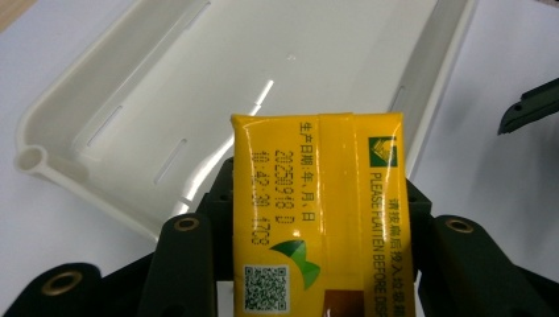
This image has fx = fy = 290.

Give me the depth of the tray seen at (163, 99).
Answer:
21.0 cm
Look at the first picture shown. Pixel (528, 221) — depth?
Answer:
18.8 cm
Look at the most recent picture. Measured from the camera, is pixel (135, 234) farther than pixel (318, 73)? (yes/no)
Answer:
no
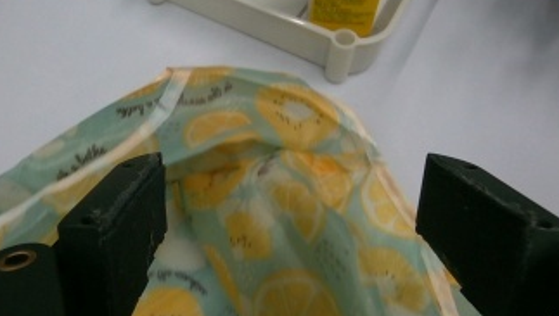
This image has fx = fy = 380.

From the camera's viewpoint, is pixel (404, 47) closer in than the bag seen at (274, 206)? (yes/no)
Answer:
no
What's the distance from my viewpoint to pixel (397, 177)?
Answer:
23.6 cm
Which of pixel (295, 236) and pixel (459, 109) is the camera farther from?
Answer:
pixel (459, 109)
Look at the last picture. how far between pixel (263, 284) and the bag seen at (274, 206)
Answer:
3.3 cm
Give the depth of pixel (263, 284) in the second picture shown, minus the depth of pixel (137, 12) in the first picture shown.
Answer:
-3.7 cm
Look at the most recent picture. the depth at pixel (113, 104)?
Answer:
17.7 cm
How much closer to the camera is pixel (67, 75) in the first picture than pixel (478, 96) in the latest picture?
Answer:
9.2 cm
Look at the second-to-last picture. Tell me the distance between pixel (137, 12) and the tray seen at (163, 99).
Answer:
6.1 cm
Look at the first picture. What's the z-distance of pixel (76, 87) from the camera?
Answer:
18.1 cm
